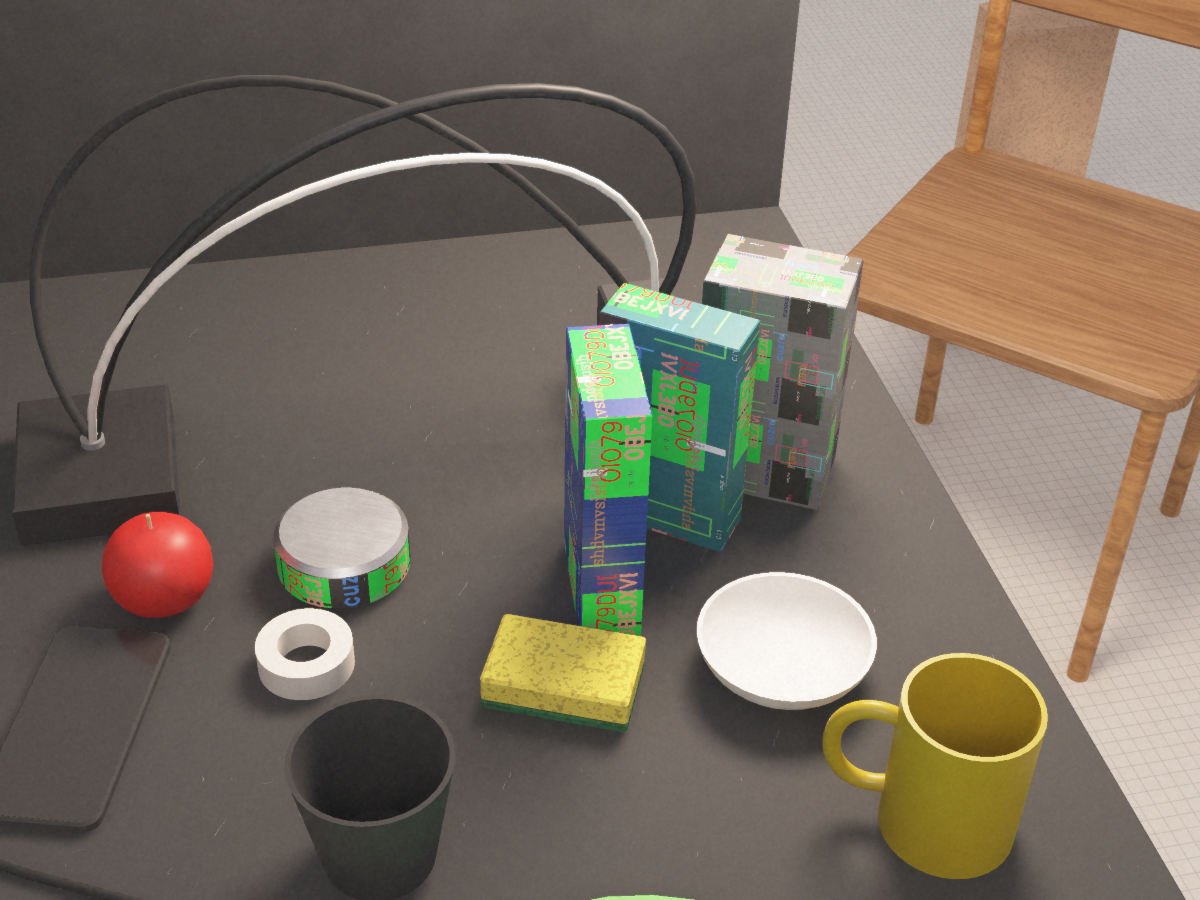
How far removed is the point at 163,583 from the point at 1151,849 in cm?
58.8

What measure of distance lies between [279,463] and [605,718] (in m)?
0.329

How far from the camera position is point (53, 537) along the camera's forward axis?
1080mm

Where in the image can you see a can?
[342,548]

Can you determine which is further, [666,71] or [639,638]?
[666,71]

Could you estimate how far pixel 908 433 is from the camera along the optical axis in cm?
119.2

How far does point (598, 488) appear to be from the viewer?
947mm

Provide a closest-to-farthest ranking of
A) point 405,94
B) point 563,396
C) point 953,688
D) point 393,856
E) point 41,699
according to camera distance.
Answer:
point 393,856
point 953,688
point 41,699
point 563,396
point 405,94

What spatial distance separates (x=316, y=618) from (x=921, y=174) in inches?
90.93

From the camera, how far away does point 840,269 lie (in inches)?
41.42

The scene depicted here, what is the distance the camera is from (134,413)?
1.138 metres

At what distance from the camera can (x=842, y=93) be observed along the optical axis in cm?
334.2

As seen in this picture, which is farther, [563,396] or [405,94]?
[405,94]

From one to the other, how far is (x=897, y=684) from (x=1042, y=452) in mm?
1541

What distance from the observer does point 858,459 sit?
1168mm

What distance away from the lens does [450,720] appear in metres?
0.972

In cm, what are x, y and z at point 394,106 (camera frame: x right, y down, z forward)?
(-12.7, -21.3, 102.5)

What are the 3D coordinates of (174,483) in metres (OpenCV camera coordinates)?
(-0.279, 0.022, 1.087)

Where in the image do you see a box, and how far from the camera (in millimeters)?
(606, 476), 942 millimeters
